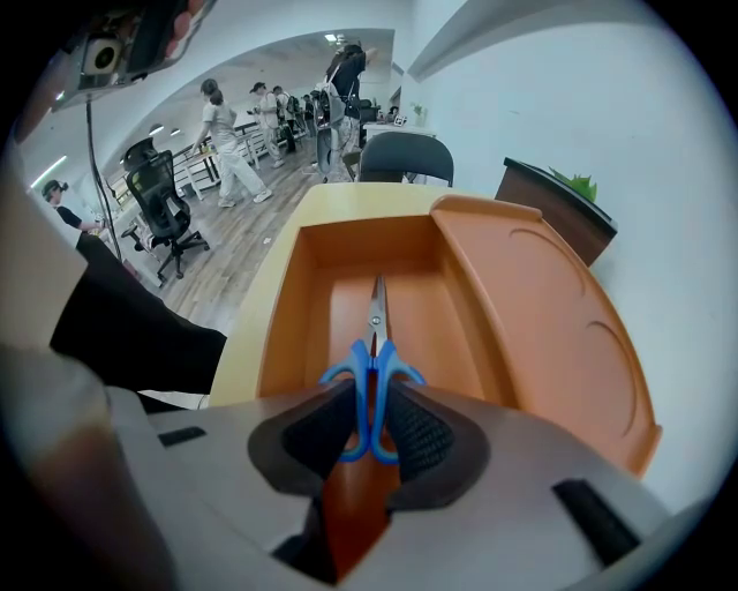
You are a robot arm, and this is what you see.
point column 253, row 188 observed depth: 1836 millimeters
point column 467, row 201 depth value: 142 millimeters
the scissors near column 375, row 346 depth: 126 millimeters
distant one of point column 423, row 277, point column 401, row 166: point column 401, row 166
